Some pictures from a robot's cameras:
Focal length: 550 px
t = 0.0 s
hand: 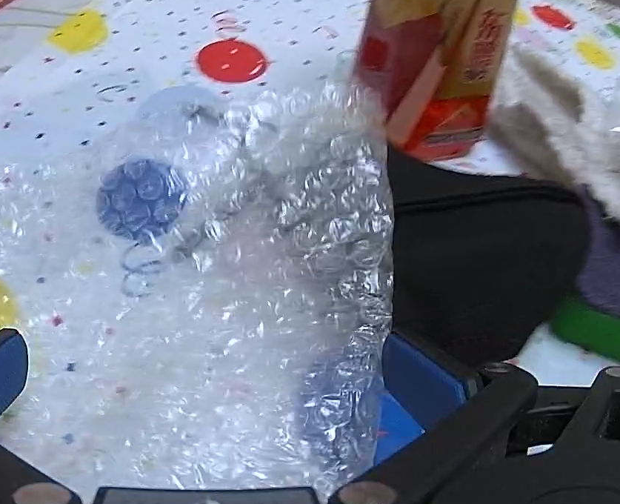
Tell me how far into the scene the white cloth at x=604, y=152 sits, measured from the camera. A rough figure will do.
approximately 24 centimetres
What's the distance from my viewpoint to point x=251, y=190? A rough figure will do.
approximately 24 centimetres
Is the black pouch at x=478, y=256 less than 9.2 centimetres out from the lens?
no
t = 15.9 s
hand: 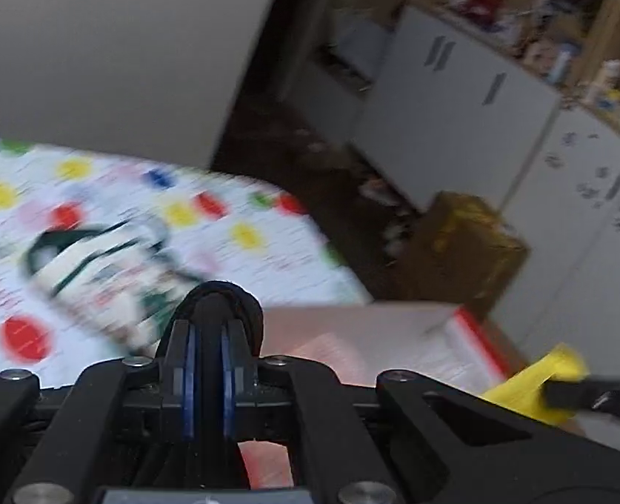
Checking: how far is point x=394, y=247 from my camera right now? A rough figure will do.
approximately 244 centimetres
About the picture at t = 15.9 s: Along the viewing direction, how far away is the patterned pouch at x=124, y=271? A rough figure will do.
approximately 46 centimetres
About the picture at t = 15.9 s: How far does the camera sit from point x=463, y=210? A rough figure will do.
approximately 204 centimetres
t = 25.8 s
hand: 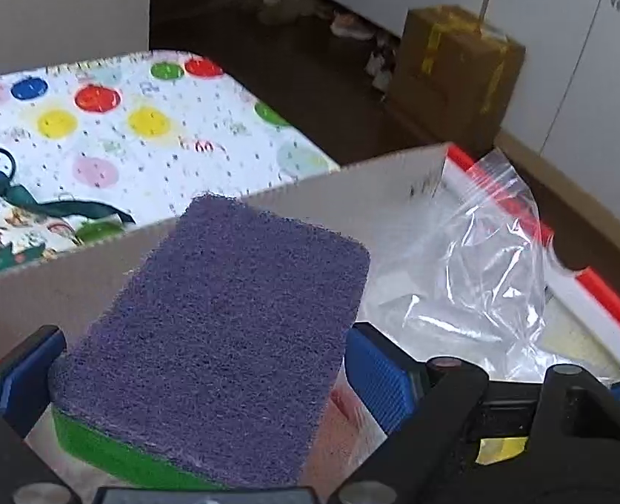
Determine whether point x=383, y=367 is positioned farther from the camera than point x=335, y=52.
no
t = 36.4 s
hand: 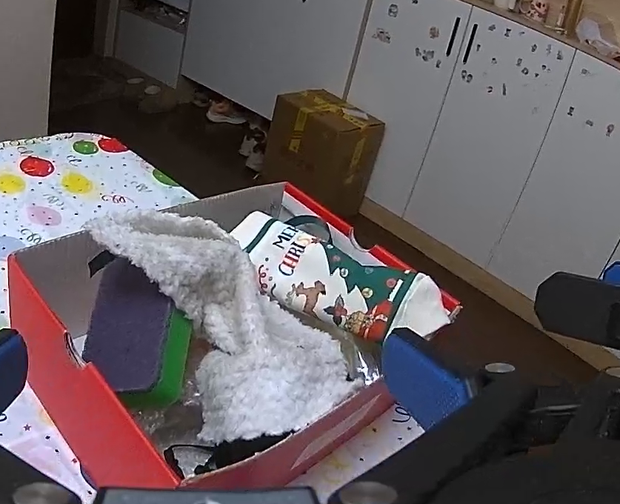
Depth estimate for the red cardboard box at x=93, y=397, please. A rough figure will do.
approximately 29 centimetres
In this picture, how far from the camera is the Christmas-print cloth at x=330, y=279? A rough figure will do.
approximately 41 centimetres
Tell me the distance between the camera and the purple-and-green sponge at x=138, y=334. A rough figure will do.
approximately 34 centimetres
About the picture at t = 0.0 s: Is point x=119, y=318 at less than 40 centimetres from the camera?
yes
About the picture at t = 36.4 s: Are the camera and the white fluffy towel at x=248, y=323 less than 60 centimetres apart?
yes
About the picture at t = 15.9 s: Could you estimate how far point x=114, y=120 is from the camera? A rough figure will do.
approximately 136 centimetres
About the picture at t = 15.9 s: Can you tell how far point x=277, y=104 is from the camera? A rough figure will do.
approximately 331 centimetres
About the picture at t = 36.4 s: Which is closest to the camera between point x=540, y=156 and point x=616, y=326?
point x=616, y=326
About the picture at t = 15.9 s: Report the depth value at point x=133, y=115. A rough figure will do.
approximately 138 centimetres
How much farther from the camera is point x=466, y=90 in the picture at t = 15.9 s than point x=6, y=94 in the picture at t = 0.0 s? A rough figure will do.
204 centimetres
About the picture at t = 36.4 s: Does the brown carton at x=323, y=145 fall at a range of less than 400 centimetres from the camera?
yes
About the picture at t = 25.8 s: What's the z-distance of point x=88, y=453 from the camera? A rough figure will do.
approximately 12 centimetres
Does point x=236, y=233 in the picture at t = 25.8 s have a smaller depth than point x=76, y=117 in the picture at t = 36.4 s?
yes
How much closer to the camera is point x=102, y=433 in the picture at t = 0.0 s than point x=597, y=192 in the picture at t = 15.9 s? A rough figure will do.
167 centimetres
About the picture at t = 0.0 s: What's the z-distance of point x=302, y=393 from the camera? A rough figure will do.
approximately 18 centimetres
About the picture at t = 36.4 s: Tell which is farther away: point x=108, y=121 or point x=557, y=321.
point x=108, y=121
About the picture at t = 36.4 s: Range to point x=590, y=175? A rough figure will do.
approximately 172 centimetres
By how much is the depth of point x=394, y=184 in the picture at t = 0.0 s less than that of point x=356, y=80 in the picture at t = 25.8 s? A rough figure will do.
200 centimetres
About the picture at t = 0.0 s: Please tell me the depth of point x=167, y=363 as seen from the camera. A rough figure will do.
approximately 18 centimetres
